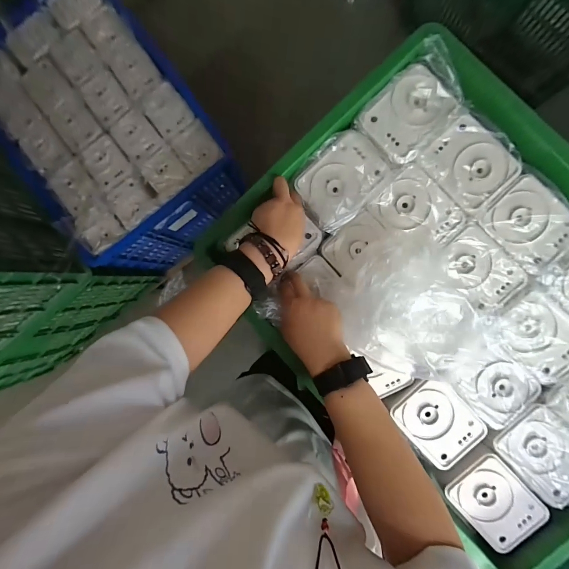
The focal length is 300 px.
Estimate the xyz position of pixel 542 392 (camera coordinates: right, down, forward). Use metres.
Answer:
(0.385, 0.161, 0.441)

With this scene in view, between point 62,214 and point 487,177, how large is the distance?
91.4 centimetres

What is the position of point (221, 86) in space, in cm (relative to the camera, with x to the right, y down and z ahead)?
(-26.6, -83.7, 124.8)

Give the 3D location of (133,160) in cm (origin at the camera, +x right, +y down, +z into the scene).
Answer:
(-38.3, -31.5, 74.8)

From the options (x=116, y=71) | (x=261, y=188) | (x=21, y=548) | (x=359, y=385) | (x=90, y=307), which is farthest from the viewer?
(x=90, y=307)

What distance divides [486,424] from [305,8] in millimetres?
1443

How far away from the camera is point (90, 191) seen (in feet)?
2.466

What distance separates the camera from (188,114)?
74.2cm

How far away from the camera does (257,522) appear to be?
0.188 meters

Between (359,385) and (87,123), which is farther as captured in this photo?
(87,123)

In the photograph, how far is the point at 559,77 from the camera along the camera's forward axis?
91.5 cm

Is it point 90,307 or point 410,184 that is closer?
point 410,184

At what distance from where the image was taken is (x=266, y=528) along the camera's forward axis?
0.612ft

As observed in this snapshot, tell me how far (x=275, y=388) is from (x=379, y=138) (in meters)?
0.428

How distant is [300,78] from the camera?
1.261m

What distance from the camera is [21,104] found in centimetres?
76.7

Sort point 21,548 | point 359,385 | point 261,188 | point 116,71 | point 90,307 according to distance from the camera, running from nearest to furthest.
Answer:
point 21,548 → point 359,385 → point 261,188 → point 116,71 → point 90,307

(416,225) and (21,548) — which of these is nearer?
(21,548)

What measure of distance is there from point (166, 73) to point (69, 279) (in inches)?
22.26

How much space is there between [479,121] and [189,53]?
1.208 m

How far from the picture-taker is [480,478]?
0.431 meters

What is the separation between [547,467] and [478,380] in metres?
0.145

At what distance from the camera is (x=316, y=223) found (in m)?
0.440
